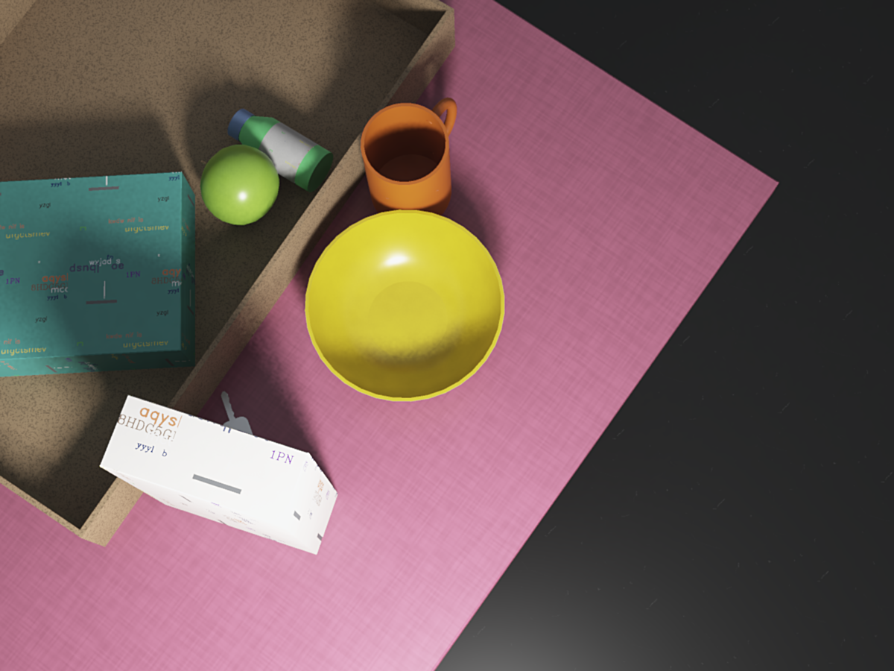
The box near <221, 473> sits 3.2ft from the camera.
The camera depth at the bowl near <404, 305> is 4.1ft.
The image puts the mug near <409, 156> at a depth of 4.2ft.
Measured from the camera, the bottle near <283, 148> is 4.1ft away.
By my estimate, the spot at pixel <185, 51> is 4.3ft from the camera.
In this image, the depth of the spot at pixel <219, 230> is roughly 4.2ft.
